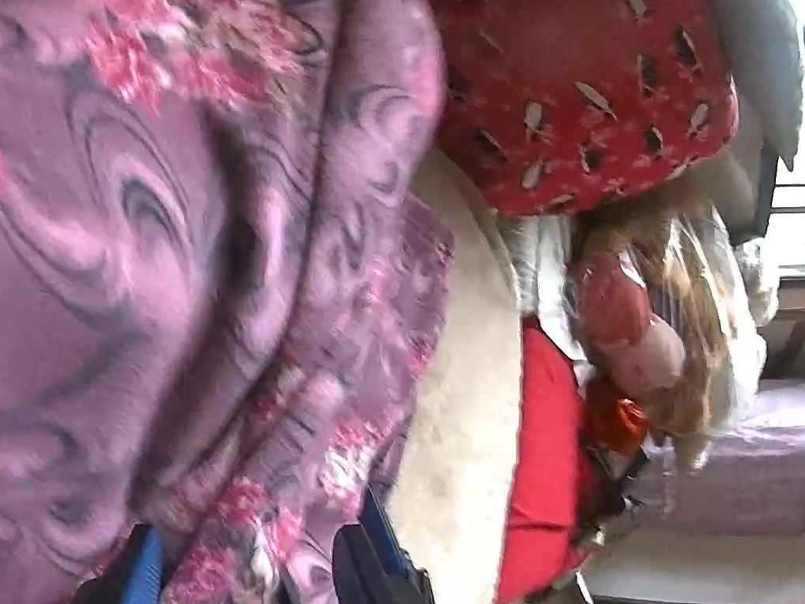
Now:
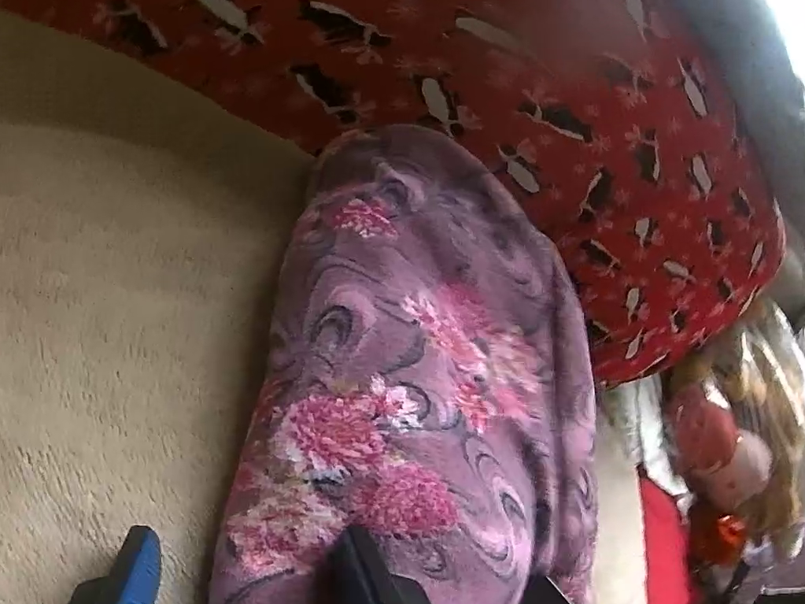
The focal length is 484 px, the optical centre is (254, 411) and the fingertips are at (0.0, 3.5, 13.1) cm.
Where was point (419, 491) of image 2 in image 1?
out of view
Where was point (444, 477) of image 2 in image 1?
out of view
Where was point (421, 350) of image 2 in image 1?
out of view
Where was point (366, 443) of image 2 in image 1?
out of view
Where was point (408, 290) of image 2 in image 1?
out of view
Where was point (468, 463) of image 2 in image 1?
[68, 123]
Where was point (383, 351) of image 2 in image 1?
out of view
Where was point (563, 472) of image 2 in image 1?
[316, 196]
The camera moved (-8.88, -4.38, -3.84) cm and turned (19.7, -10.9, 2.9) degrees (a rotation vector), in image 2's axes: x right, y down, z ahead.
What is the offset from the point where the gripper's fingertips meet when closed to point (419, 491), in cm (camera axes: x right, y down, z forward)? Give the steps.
Same point in image 1: out of view, so can't triangulate
Estimated depth ≈ 12.7 cm
Right of the camera ≈ 4.6 cm
Down from the camera ≈ 2.2 cm
Offset = (right, down, depth) − fingertips = (4.6, 2.2, 12.7) − (0.0, 3.5, 13.1) = (4.6, -1.3, -0.4) cm
Between the fingers? maybe
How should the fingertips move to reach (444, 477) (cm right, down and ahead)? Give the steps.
Same point in image 1: out of view, so can't triangulate
Estimated depth ≈ 13.1 cm
Right of the camera ≈ 5.5 cm
Down from the camera ≈ 1.9 cm
Offset = (right, down, depth) − fingertips = (5.5, 1.9, 13.1) − (0.0, 3.5, 13.1) = (5.5, -1.6, 0.0) cm
Between the fingers? no
